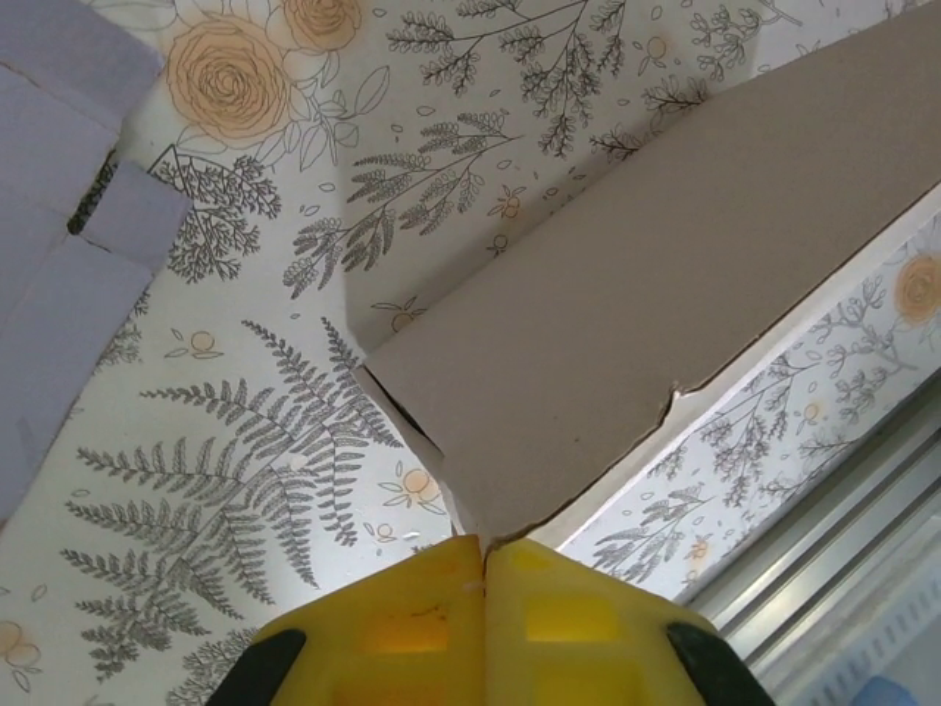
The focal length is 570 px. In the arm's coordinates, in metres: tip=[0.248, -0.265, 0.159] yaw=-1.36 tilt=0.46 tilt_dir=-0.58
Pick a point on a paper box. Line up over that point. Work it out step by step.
Paper box: pixel (560, 371)
Going straight down, the gripper lands at: (455, 522)
Error right in the image ≈ 0.027 m
Error up in the image ≈ 0.026 m
Image right, in the arm's axes = (cos(yaw), sin(yaw)) = (cos(-1.36), sin(-1.36)) = (0.209, -0.978)
Image up, in the arm's axes = (-sin(yaw), cos(yaw)) = (0.978, 0.209)
Move = error right × image right + error up × image up = 0.027 × (0.209, -0.978) + 0.026 × (0.978, 0.209) = (0.031, -0.021) m
Target = tip + move = (0.248, -0.265) + (0.031, -0.021) = (0.279, -0.286) m
Length of the move = √(0.031² + (-0.021)²) = 0.037 m
Already lined up (within 0.02 m)? 0.037 ≥ 0.02, so no
